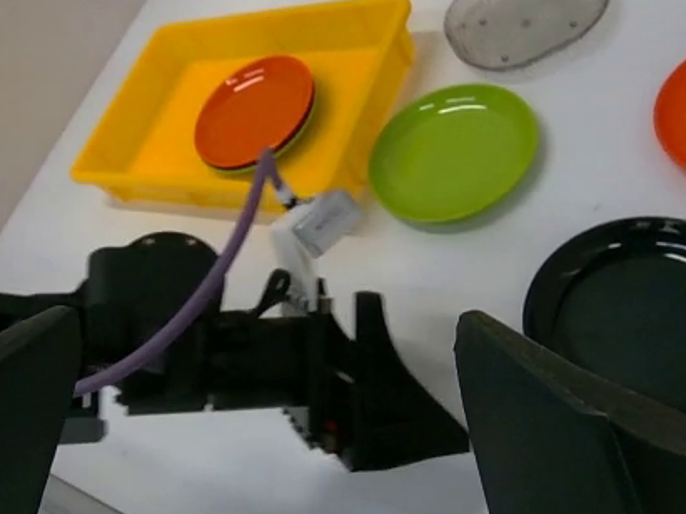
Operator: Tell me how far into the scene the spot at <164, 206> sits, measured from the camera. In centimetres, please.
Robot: 73.2
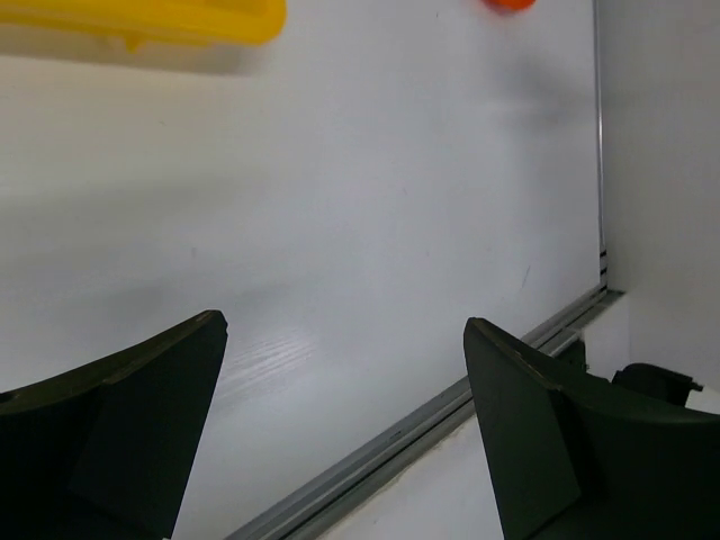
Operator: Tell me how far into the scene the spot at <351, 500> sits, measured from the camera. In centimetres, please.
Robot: 35.4
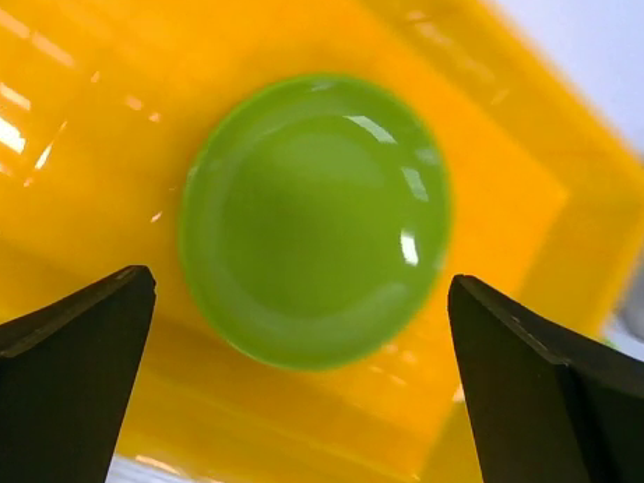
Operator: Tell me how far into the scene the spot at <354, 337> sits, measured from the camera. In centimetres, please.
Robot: 30.3
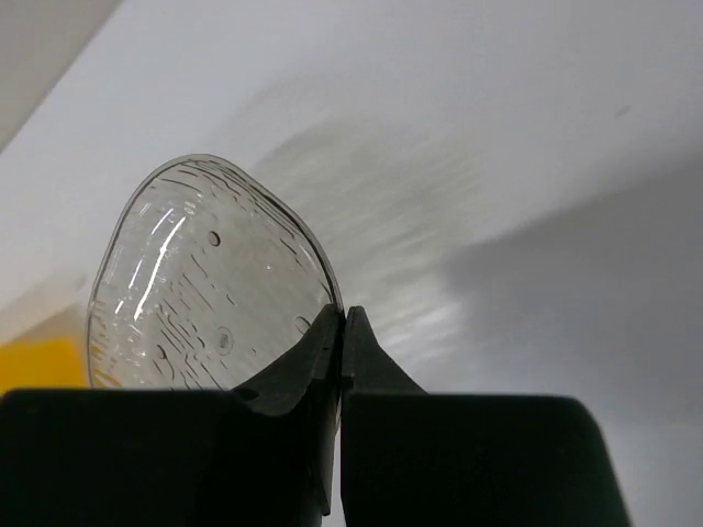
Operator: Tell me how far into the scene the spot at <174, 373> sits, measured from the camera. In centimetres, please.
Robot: 19.0
